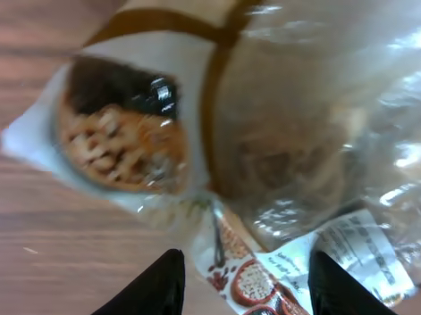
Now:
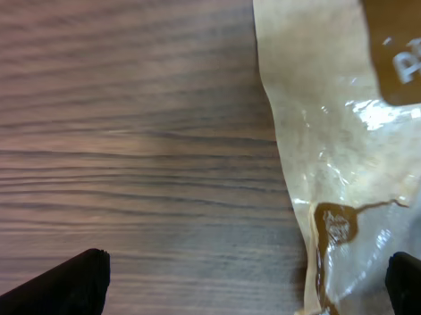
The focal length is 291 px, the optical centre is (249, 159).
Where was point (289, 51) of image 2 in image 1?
out of view
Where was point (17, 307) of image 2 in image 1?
on the gripper
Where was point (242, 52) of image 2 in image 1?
out of view
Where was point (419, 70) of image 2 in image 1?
out of view
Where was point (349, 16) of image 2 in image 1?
out of view
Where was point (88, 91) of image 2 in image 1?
out of view
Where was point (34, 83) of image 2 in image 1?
out of view
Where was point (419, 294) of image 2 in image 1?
on the gripper
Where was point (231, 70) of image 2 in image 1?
out of view
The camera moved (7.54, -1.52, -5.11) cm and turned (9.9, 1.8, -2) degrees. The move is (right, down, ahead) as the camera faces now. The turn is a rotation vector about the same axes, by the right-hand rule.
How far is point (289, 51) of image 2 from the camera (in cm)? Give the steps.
In image 1: out of view, so can't triangulate
Depth by eye ≈ 12.7 cm
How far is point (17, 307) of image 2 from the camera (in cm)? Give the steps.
In image 1: it moves with the camera, so can't triangulate
Depth by eye ≈ 6.0 cm
